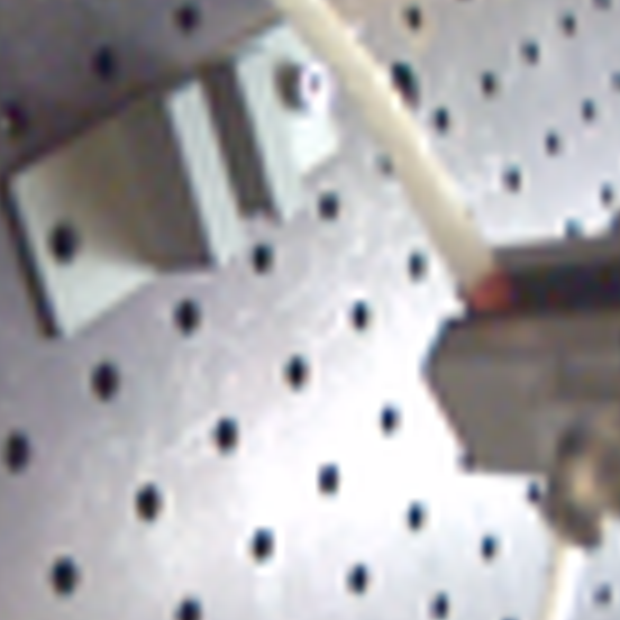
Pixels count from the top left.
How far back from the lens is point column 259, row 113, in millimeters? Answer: Point column 259, row 113 sits about 205 mm away.
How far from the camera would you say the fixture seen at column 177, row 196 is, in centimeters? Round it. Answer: I'd estimate 20 cm.
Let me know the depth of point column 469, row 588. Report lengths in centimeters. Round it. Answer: Roughly 29 cm.
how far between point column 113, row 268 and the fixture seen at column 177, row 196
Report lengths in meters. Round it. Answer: approx 0.02 m
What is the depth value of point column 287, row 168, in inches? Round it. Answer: It's about 8 in away.
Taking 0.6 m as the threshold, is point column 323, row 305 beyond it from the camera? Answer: No
